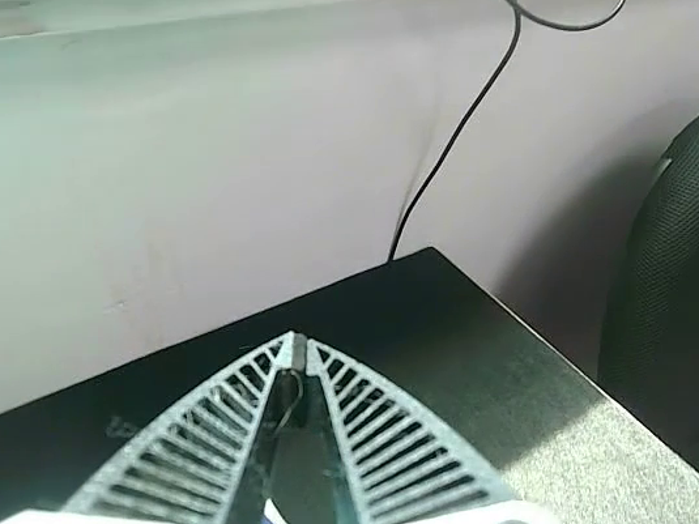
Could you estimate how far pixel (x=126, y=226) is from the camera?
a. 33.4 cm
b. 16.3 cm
a
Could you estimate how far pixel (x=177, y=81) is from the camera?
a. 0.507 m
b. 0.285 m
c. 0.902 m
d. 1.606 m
b
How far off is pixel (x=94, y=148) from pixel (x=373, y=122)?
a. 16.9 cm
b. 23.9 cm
a
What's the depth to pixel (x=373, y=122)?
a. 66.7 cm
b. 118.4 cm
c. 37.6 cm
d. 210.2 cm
c
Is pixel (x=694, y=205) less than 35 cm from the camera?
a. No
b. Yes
a
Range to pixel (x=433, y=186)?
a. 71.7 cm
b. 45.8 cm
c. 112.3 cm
b
